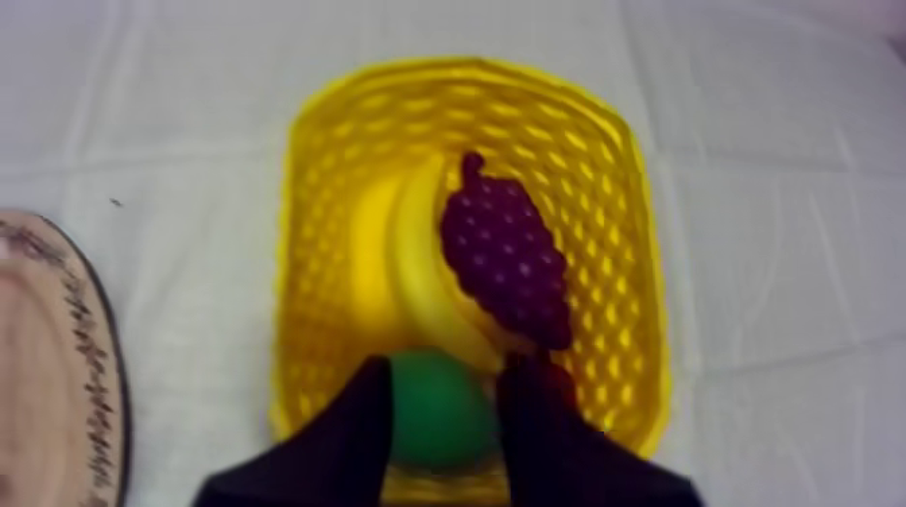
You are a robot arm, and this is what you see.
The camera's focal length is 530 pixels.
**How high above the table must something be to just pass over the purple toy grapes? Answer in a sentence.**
It reaches 4.7 cm.

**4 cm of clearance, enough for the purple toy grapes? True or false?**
False.

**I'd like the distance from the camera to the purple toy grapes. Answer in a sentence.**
The camera is 29.5 cm from the purple toy grapes.

